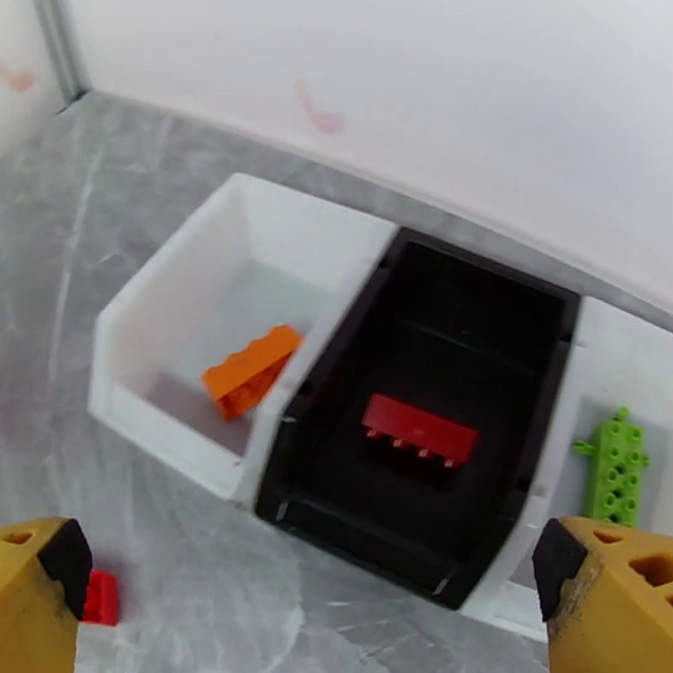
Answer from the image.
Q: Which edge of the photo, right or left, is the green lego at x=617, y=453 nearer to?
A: right
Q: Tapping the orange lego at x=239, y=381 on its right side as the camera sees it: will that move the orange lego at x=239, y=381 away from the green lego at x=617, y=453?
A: yes
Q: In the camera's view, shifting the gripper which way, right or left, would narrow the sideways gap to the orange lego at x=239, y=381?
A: left
